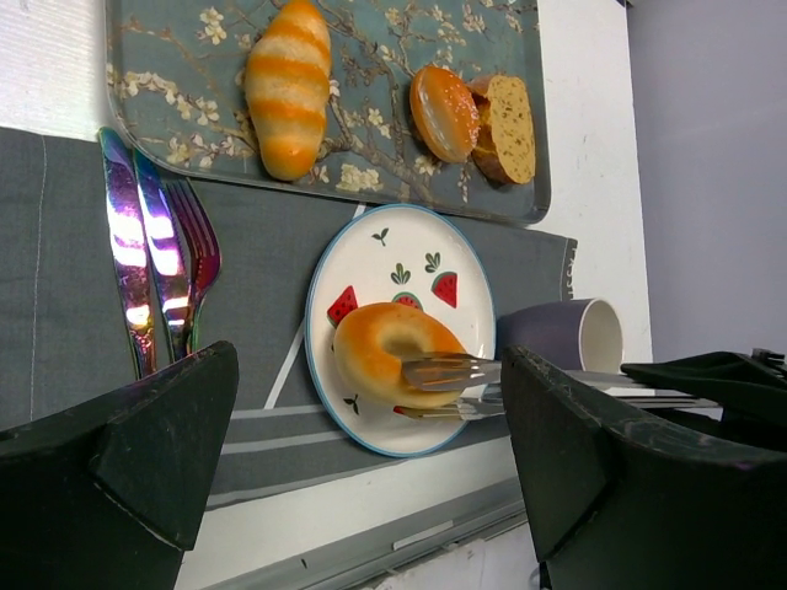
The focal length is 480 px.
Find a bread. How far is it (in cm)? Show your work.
Pixel: (288, 66)
Opposite edges: (245, 90), (328, 90)
Apparent size = 328 - 245 = 83 px
Physical size ~ 5.7 cm
Depth = focal length * physical size / apparent size = 480 * 5.7 / 83 = 33.0 cm
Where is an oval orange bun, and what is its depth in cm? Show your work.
Pixel: (375, 332)
Opposite edges: (393, 404), (402, 305)
Apparent size = sqrt((402 - 393)**2 + (404 - 305)**2) = 99 px
Physical size ~ 7.1 cm
Depth = focal length * physical size / apparent size = 480 * 7.1 / 99 = 34.4 cm
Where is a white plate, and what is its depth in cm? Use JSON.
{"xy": [375, 257], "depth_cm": 39.2}
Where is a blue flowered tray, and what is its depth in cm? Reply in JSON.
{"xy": [176, 54], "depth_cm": 30.6}
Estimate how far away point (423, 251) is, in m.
0.426
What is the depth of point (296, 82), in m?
0.320
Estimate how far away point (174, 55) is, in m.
0.305
